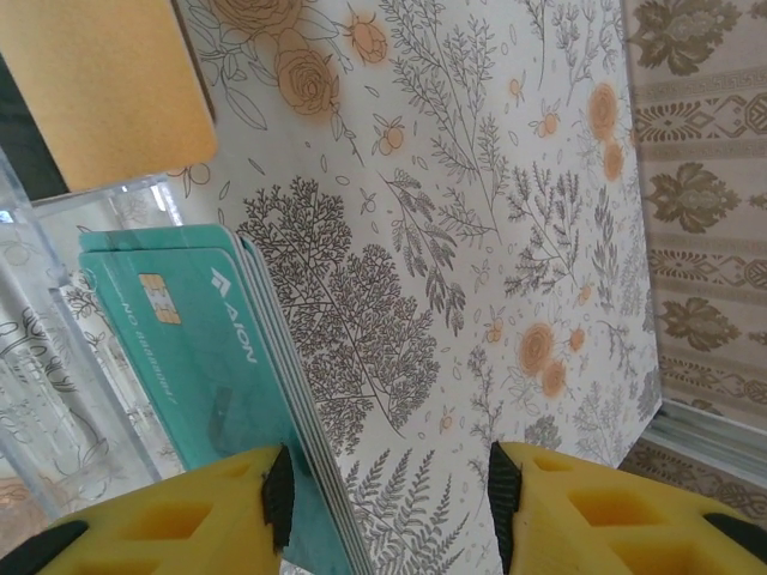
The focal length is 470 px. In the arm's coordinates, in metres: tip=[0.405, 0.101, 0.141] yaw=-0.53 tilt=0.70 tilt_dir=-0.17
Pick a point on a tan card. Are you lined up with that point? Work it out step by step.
Tan card: at (108, 84)
Where the gripper would land if lowered vertically: (195, 327)
Error right in the image ≈ -0.039 m
Error up in the image ≈ 0.070 m
Image right, in the arm's axes = (cos(yaw), sin(yaw)) = (cos(-0.53), sin(-0.53)) = (0.863, -0.506)
Image up, in the arm's axes = (-sin(yaw), cos(yaw)) = (0.506, 0.863)
Move = error right × image right + error up × image up = -0.039 × (0.863, -0.506) + 0.070 × (0.506, 0.863) = (0.002, 0.080) m
Goal = tip + move = (0.405, 0.101) + (0.002, 0.080) = (0.407, 0.181) m
Distance to move = √(0.002² + 0.080²) = 0.080 m
Lined up (within 0.02 m)? 0.080 ≥ 0.02, so no
